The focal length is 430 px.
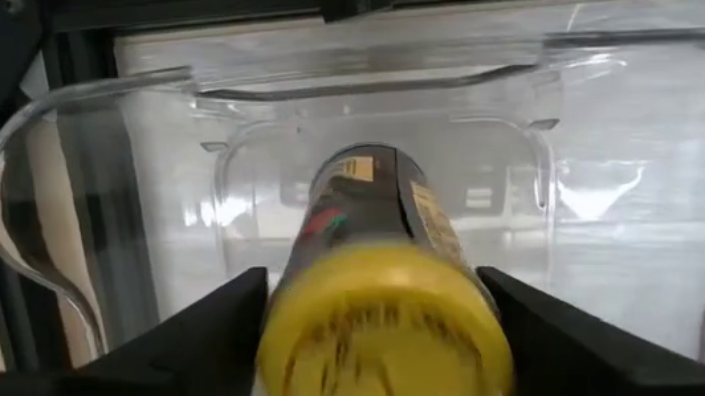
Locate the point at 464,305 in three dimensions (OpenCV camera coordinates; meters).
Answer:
(0.019, 0.018, 0.073)

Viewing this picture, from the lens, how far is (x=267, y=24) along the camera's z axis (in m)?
0.184

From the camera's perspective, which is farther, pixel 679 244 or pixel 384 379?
pixel 679 244

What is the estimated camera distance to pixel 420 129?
0.618 ft

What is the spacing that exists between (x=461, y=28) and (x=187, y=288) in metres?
0.175

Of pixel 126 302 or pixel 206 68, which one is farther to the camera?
pixel 126 302

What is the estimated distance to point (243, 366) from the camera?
81 mm

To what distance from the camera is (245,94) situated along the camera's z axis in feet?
0.627

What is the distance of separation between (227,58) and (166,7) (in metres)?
0.030

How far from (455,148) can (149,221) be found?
0.490 feet

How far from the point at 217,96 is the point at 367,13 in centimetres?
7.5

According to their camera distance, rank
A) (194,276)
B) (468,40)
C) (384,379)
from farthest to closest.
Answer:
1. (194,276)
2. (468,40)
3. (384,379)

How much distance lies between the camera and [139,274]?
209 millimetres

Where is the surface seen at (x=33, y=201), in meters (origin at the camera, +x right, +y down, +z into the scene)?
(-0.156, 0.002, 0.202)

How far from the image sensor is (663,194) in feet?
0.612

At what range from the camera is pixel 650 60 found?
177mm

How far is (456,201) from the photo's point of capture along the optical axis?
7.58 inches
